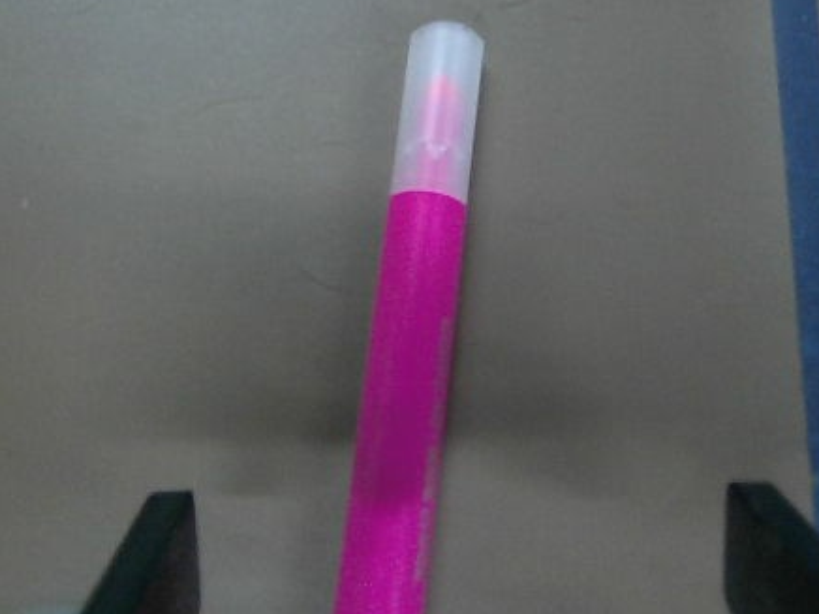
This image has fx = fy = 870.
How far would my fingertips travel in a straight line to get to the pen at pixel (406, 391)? 2.4 centimeters
